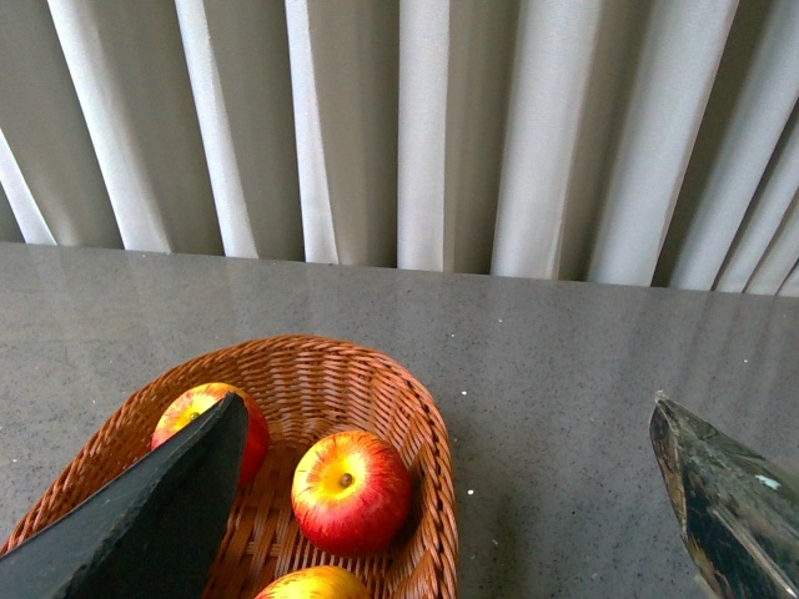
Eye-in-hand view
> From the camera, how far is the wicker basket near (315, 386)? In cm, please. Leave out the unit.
41.3
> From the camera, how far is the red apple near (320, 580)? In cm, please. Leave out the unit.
22.6
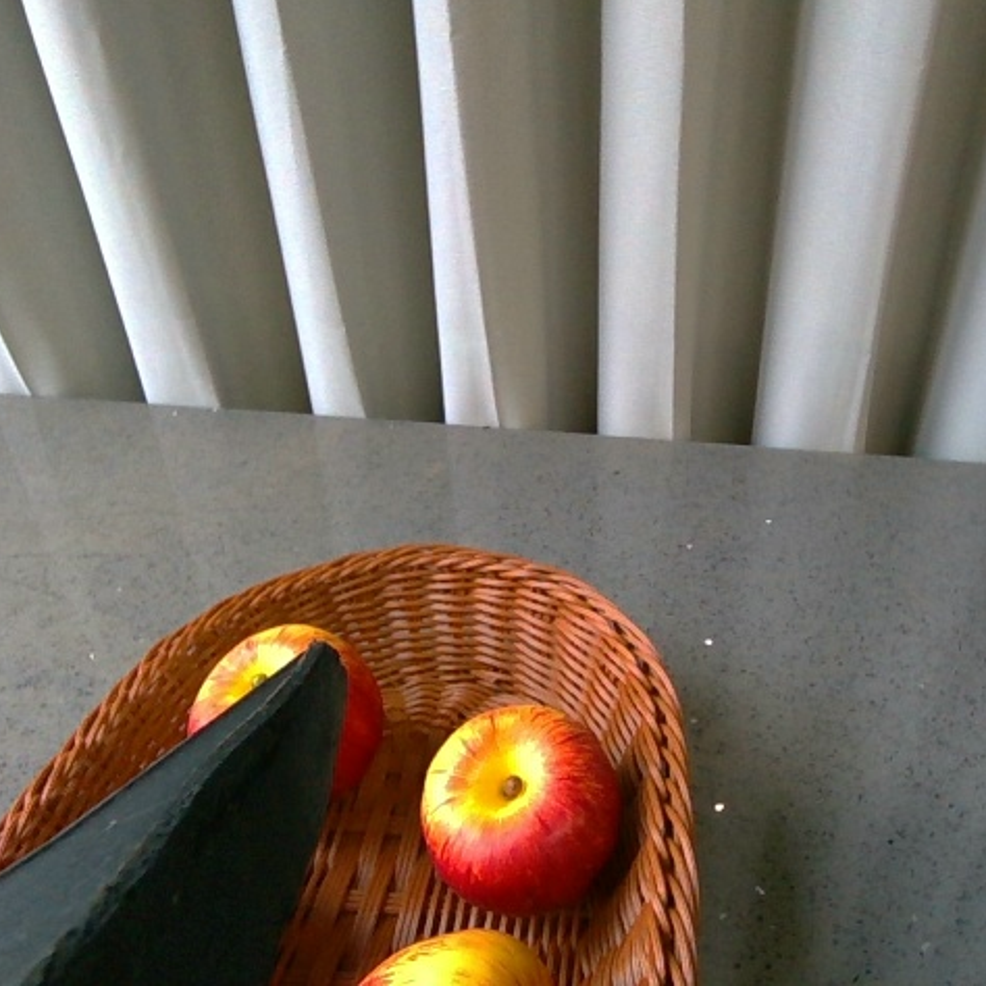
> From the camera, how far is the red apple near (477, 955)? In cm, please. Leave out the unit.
22.6
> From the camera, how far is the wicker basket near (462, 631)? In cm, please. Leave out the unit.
41.3
